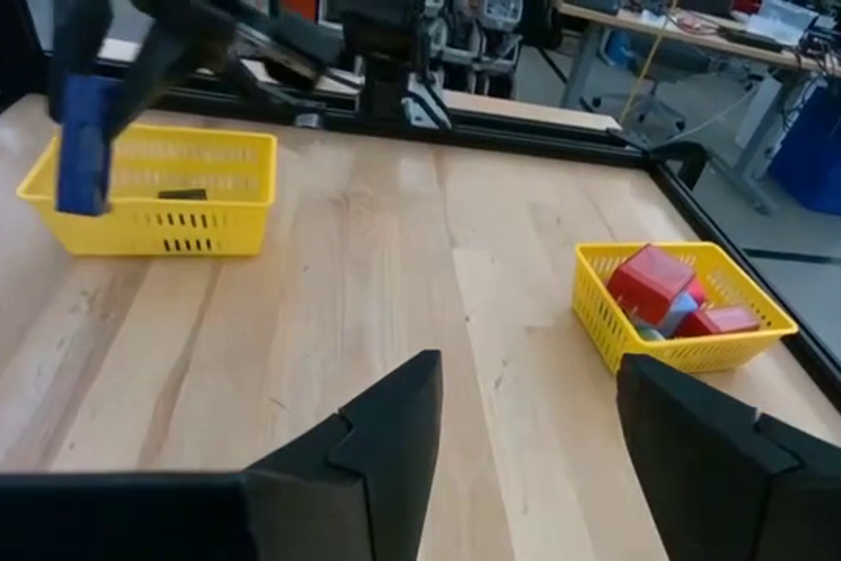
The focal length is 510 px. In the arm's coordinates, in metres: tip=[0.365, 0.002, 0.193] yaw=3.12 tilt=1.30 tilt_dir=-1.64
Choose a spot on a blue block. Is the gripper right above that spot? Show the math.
Blue block: at (80, 194)
Going straight down, the gripper lands: below the picture
Gap right in the picture ~ -0.187 m
Gap up in the picture ~ 0.129 m
Picture right, in the arm's axes = (cos(yaw), sin(yaw)) = (cos(3.12), sin(3.12)) = (-1.000, 0.022)
Picture up, in the arm's axes = (-sin(yaw), cos(yaw)) = (-0.022, -1.000)
Move = gap right * picture right + gap up * picture up = -0.187 * (-1.000, 0.022) + 0.129 * (-0.022, -1.000) = (0.184, -0.133) m
Target = tip + move = (0.365, 0.002) + (0.184, -0.133) = (0.549, -0.131) m
Distance to move = sqrt(0.184**2 + (-0.133)**2) = 0.227 m
Lined up (within 0.02 m)? 0.227 >= 0.02, so no
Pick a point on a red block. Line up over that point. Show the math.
Red block: at (648, 281)
Going straight down, the gripper lands: below the picture
Gap right in the picture ~ 0.130 m
Gap up in the picture ~ 0.214 m
Picture right, in the arm's axes = (cos(yaw), sin(yaw)) = (cos(3.12), sin(3.12)) = (-1.000, 0.022)
Picture up, in the arm's axes = (-sin(yaw), cos(yaw)) = (-0.022, -1.000)
Move = gap right * picture right + gap up * picture up = 0.130 * (-1.000, 0.022) + 0.214 * (-0.022, -1.000) = (-0.135, -0.211) m
Target = tip + move = (0.365, 0.002) + (-0.135, -0.211) = (0.230, -0.209) m
Distance to move = sqrt((-0.135)**2 + (-0.211)**2) = 0.250 m
Lined up already (within 0.02 m)? 0.250 >= 0.02, so no
